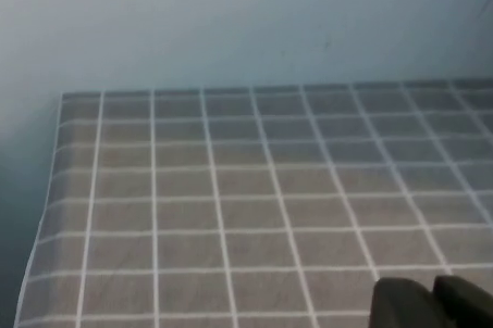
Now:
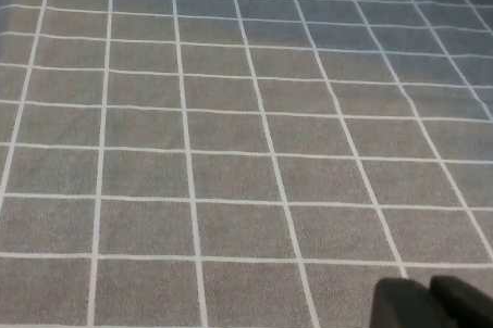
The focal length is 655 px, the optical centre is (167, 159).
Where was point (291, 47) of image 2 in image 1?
[310, 165]
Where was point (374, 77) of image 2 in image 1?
[385, 189]
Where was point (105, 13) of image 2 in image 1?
[149, 145]
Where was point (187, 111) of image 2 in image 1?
[224, 232]
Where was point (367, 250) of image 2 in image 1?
out of view
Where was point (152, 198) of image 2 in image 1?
[200, 316]
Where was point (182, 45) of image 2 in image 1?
[216, 170]
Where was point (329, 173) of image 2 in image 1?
[349, 284]
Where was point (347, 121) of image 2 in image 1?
[363, 232]
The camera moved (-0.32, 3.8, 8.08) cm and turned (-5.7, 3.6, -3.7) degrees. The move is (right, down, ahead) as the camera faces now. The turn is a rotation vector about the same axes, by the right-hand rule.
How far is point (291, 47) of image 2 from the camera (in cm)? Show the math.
Same point in image 1: (310, 165)
Lens distortion: small
With the camera's turn undone = (310, 165) rotated by (5.7, -3.6, 3.7) degrees = (269, 108)
Shift in y = 108 - 47 = 61 px
Pixels from centre = 108 - 159 = -51 px
Depth = (focal length * move down - pixels from centre * move ahead) / shift = (655 * 3.8 - (-51) * 8.08) / 61 = (2489 - (-412.08)) / 61 = 2901.08 / 61 = 47.6 cm
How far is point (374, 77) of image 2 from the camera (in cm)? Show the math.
Same point in image 1: (385, 189)
Lens distortion: small
With the camera's turn undone = (385, 189) rotated by (5.7, -3.6, 3.7) degrees = (340, 136)
Shift in y = 136 - 77 = 59 px
Pixels from centre = 136 - 159 = -23 px
Depth = (focal length * move down - pixels from centre * move ahead) / shift = (655 * 3.8 - (-23) * 8.08) / 59 = (2489 - (-185.84)) / 59 = 2674.84 / 59 = 45.3 cm
